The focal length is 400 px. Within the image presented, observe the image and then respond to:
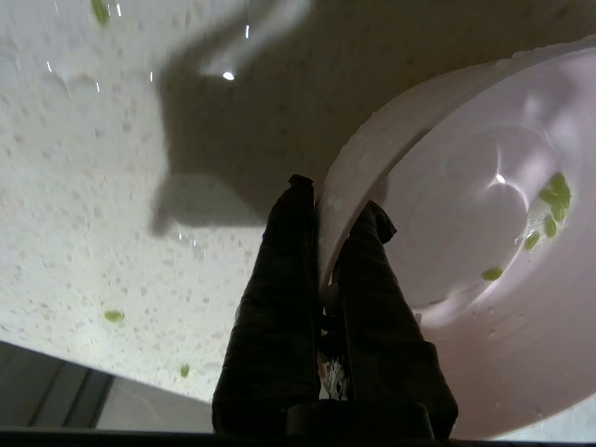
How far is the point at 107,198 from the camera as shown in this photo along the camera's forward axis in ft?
0.493

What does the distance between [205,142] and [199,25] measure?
0.126ft

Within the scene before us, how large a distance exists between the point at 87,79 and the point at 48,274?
0.279 ft

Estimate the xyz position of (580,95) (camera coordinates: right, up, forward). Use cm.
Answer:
(9.2, 4.2, 13.5)

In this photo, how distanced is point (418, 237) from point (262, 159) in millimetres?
72

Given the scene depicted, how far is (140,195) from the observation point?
151 mm

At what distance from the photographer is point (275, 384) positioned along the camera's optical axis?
0.240 ft

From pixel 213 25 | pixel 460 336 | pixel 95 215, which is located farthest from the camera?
pixel 460 336

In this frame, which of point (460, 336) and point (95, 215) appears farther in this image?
point (460, 336)

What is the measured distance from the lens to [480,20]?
0.137 metres

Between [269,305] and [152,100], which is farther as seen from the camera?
[152,100]

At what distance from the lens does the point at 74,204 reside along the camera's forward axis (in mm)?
150

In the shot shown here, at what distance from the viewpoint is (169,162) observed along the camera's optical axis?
0.146m

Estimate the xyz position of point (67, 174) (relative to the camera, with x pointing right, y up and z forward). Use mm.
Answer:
(-86, 18, 144)

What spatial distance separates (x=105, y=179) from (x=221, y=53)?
0.063m

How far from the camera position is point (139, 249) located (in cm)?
16.3

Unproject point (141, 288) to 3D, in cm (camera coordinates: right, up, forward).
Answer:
(-6.9, -2.9, 17.3)

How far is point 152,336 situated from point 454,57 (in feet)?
0.565

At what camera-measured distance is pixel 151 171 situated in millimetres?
147

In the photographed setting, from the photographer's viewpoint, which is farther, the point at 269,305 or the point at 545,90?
the point at 545,90

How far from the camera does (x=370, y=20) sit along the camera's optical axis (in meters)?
0.132

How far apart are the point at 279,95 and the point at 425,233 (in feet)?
0.268

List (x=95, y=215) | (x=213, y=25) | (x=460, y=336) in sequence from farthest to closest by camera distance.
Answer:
(x=460, y=336) > (x=95, y=215) > (x=213, y=25)
